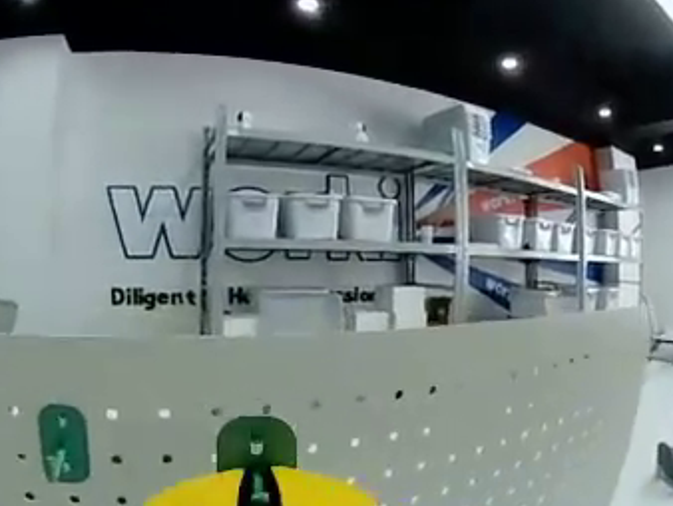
Operator: Which of pixel (158, 351) and pixel (365, 162) is at the front, depth-wise?
Robot: pixel (158, 351)
Operator: Is the camera closer to pixel (50, 130) than to pixel (536, 293)? Reply YES or NO.
Robot: YES
Operator: If I'm looking through this camera, how far away is pixel (534, 311)?
Robot: 3.01 meters
Operator: How far are pixel (355, 317) and pixel (536, 293) from each other?
Robot: 1.58 meters
